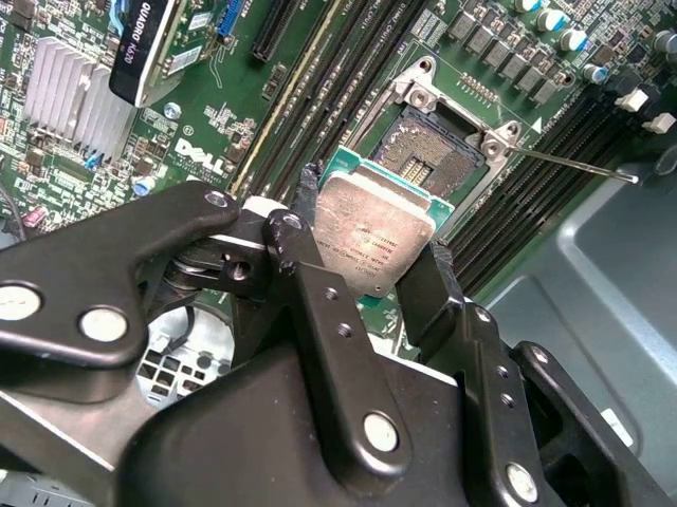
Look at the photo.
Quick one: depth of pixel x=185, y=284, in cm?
11 centimetres or so.
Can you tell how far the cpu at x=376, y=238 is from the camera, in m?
Close to 0.14 metres.
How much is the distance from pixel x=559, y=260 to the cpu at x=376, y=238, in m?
Approximately 0.14 metres.
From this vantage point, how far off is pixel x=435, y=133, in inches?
Roughly 8 inches.
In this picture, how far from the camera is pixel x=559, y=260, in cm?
Depth: 23 centimetres.
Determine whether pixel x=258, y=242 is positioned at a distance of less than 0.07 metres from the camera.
no
